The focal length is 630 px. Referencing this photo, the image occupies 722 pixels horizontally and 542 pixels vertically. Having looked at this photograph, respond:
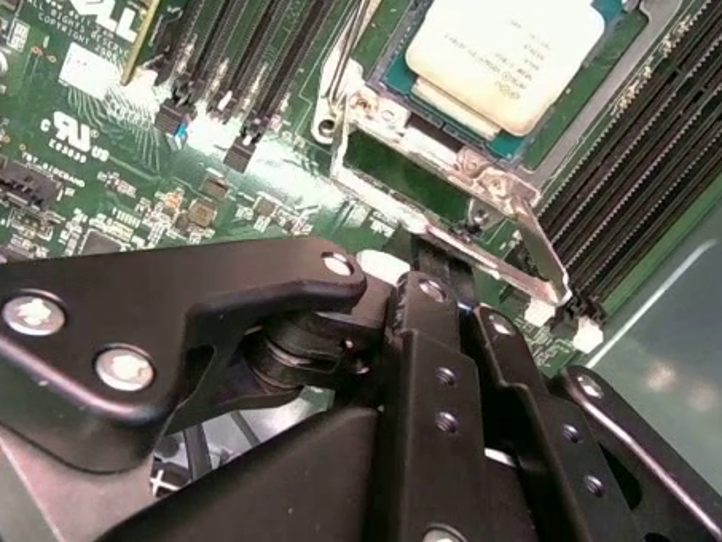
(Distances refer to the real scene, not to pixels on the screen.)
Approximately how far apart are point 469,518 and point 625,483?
0.049 meters

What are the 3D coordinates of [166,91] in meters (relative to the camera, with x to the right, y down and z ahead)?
(-0.052, -0.048, 0.171)

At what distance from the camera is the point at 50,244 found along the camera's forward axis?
210 mm

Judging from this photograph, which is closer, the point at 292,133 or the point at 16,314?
the point at 16,314

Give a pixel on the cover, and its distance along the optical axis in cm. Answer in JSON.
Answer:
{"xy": [467, 193], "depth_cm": 19.6}

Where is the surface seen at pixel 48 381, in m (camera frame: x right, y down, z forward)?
(-0.031, 0.011, 0.064)

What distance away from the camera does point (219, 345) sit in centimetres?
9.6

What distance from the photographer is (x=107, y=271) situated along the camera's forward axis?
83mm

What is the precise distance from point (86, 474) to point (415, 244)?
97mm

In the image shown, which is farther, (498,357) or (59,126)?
(59,126)

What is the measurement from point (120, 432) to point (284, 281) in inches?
1.62

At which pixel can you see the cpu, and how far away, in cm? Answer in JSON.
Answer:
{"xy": [512, 24], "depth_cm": 16.7}

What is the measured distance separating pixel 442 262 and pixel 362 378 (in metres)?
0.045

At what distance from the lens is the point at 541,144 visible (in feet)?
0.623

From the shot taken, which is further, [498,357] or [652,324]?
[652,324]

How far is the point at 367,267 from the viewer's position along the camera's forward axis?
13.8cm

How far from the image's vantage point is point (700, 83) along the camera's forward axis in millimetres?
180

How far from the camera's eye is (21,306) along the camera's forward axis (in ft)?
0.232

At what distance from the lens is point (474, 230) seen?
204mm
